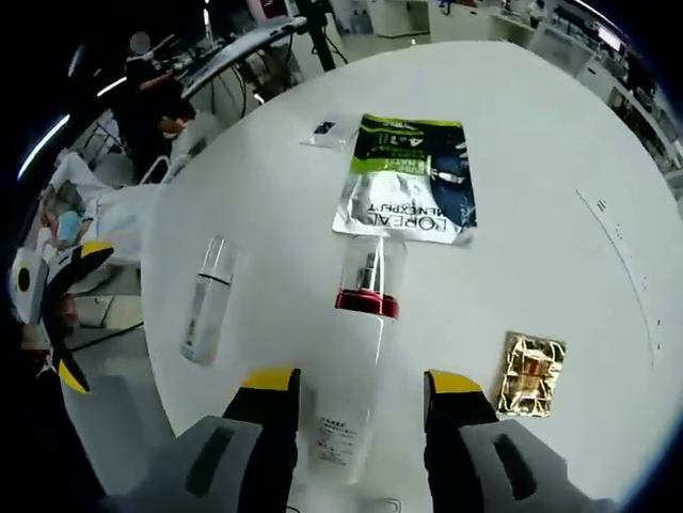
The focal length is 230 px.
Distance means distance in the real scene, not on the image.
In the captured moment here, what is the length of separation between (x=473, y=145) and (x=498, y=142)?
38 mm

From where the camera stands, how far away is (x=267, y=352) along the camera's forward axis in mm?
171

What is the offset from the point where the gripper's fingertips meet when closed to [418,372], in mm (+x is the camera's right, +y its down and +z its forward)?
(34, 20, 17)

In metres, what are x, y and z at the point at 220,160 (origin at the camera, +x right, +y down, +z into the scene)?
(-0.215, -0.168, 0.282)

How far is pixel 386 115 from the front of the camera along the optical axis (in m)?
0.233

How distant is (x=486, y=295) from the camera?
15.1 centimetres

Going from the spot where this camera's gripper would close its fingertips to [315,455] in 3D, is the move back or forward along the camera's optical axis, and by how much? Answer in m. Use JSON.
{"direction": "back", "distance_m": 0.026}

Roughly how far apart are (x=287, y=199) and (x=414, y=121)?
173 millimetres

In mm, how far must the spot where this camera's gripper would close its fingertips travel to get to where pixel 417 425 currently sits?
70

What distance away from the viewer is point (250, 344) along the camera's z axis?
0.577ft

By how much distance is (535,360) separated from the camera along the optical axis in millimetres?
123

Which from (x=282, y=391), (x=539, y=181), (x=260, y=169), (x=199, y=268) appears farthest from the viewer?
(x=260, y=169)

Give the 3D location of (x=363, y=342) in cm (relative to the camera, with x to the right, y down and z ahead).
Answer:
(0.4, 4.2, 12.1)

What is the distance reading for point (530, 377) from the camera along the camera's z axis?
11.9 centimetres

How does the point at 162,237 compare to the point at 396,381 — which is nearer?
the point at 396,381

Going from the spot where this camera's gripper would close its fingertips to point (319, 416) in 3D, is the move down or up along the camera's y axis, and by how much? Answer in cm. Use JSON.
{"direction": "down", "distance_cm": 3.3}

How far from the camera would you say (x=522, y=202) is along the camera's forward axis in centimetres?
16.6

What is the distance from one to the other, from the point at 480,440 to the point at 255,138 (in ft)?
1.274

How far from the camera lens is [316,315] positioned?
173 millimetres

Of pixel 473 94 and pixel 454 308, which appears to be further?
pixel 473 94

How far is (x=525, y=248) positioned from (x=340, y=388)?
0.591 feet

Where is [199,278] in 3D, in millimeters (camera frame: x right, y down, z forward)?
(-147, 11, 175)

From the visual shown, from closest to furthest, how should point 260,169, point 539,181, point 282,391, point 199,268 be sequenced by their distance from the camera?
point 282,391 < point 539,181 < point 199,268 < point 260,169

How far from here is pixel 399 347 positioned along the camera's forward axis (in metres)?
0.153

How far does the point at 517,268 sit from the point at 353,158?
0.604ft

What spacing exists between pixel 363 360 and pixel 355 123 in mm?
258

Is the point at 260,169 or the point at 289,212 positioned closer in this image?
the point at 289,212
